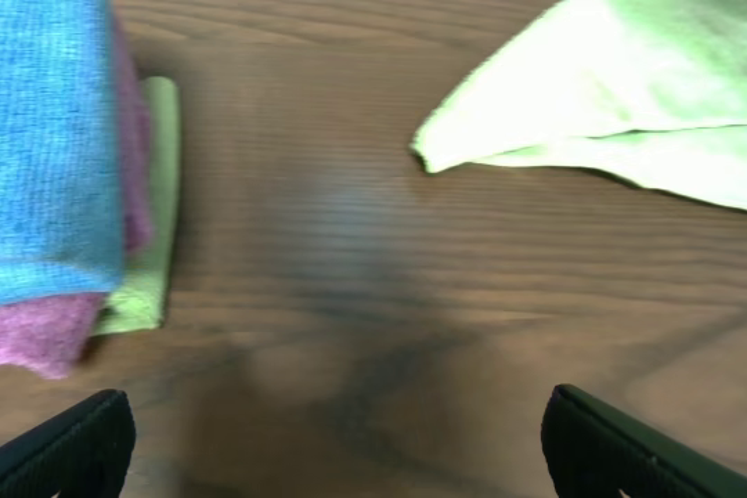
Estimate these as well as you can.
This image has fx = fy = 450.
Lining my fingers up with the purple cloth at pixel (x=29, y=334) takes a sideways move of 93 millimeters to the left.
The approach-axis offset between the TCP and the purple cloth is 42 millimeters.
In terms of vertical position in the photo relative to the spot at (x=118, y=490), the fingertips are further up.
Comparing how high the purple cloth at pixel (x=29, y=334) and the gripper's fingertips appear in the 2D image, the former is higher.
